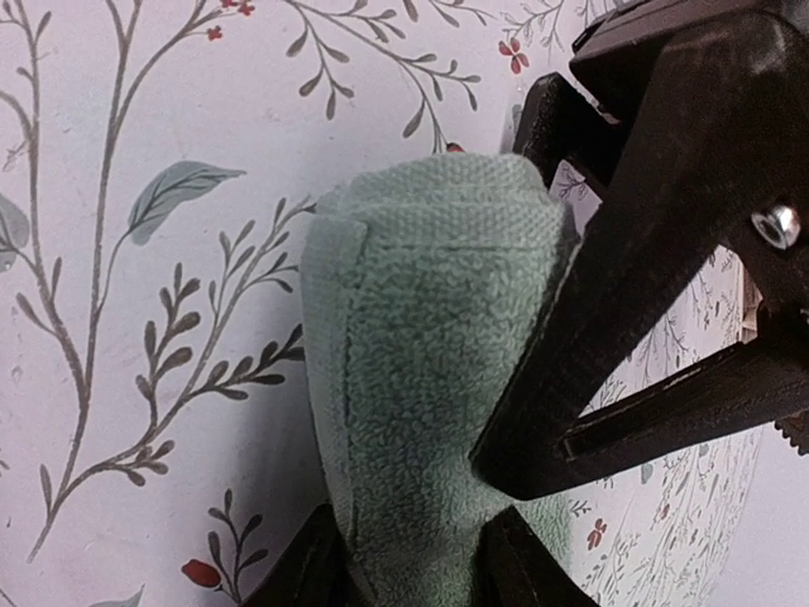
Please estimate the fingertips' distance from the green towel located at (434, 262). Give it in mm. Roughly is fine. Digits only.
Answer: 65
